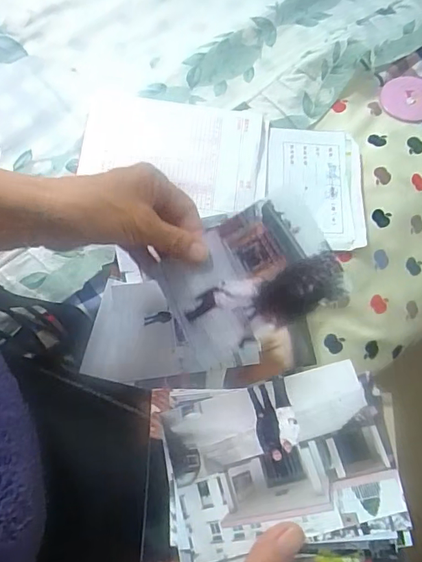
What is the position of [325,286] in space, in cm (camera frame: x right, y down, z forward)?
(7.9, 0.3, 32.4)

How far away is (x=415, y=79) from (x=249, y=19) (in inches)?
8.64

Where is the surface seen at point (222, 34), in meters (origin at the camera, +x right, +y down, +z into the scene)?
(0.014, -0.302, 0.568)

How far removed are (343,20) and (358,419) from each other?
52.1cm

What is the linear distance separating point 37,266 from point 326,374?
0.289 m

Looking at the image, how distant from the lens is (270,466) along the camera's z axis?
0.936 feet

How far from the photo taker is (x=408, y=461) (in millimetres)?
950

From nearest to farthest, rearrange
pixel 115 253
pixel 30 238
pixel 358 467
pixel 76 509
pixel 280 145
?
pixel 358 467
pixel 30 238
pixel 76 509
pixel 115 253
pixel 280 145

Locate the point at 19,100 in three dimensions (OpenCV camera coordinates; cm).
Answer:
(-21.4, -20.1, 52.3)

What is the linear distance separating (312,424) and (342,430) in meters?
0.018

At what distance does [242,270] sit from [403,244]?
25.4 cm

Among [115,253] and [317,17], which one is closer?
[115,253]

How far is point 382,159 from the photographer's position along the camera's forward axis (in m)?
0.520

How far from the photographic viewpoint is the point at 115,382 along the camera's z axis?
1.376 ft

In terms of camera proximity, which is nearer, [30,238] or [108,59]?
[30,238]

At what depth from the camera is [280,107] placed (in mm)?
537

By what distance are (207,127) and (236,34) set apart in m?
0.155

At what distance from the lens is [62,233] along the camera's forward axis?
1.036 ft

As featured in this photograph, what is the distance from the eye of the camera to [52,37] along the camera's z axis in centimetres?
56.1

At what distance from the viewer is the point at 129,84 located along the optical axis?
0.531 meters

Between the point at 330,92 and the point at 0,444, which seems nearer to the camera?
the point at 0,444

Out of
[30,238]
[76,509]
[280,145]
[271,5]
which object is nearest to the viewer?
[30,238]

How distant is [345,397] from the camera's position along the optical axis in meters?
0.290
